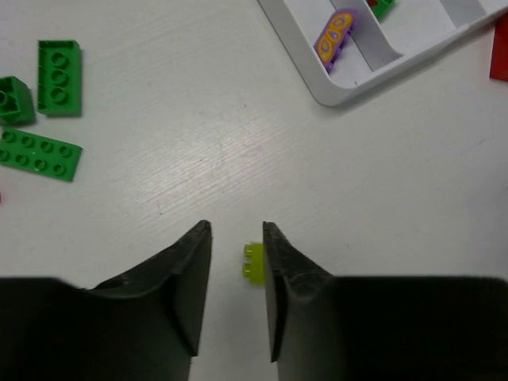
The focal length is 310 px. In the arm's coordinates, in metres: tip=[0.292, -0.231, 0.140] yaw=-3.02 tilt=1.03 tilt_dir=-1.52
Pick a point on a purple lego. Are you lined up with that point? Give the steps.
Purple lego: pixel (330, 43)
Where the gripper would land, going straight down: (228, 233)
Error right in the picture ≈ 0.084 m
Error up in the picture ≈ 0.160 m
Picture right, in the arm's axes = (cos(yaw), sin(yaw)) = (cos(-3.02), sin(-3.02)) = (-0.993, -0.121)
Picture up, in the arm's axes = (-sin(yaw), cos(yaw)) = (0.121, -0.993)
Move = error right · picture right + error up · picture up = 0.084 · (-0.993, -0.121) + 0.160 · (0.121, -0.993) = (-0.064, -0.169) m
New position = tip + move = (0.292, -0.231) + (-0.064, -0.169) = (0.228, -0.400) m
Length of the move = √((-0.064)² + (-0.169)²) = 0.181 m
Lined up (within 0.02 m)? 0.181 ≥ 0.02, so no
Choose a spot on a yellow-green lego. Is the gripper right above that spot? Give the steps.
Yellow-green lego: pixel (252, 270)
Where the gripper would land, going straight down: (228, 233)
Error right in the picture ≈ 0.019 m
Error up in the picture ≈ -0.029 m
Picture right, in the arm's axes = (cos(yaw), sin(yaw)) = (cos(-3.02), sin(-3.02)) = (-0.993, -0.121)
Picture up, in the arm's axes = (-sin(yaw), cos(yaw)) = (0.121, -0.993)
Move = error right · picture right + error up · picture up = 0.019 · (-0.993, -0.121) + (-0.029) · (0.121, -0.993) = (-0.022, 0.026) m
New position = tip + move = (0.292, -0.231) + (-0.022, 0.026) = (0.270, -0.205) m
Length of the move = √((-0.022)² + 0.026²) = 0.034 m
Lined up (within 0.02 m)? 0.034 ≥ 0.02, so no
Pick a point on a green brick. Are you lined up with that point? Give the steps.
Green brick: pixel (51, 158)
Where the gripper would land, going straight down: (228, 233)
Error right in the picture ≈ -0.151 m
Error up in the picture ≈ 0.062 m
Picture right, in the arm's axes = (cos(yaw), sin(yaw)) = (cos(-3.02), sin(-3.02)) = (-0.993, -0.121)
Picture up, in the arm's axes = (-sin(yaw), cos(yaw)) = (0.121, -0.993)
Move = error right · picture right + error up · picture up = -0.151 · (-0.993, -0.121) + 0.062 · (0.121, -0.993) = (0.157, -0.043) m
New position = tip + move = (0.292, -0.231) + (0.157, -0.043) = (0.449, -0.274) m
Length of the move = √(0.157² + (-0.043)²) = 0.163 m
Lined up (within 0.02 m)? 0.163 ≥ 0.02, so no
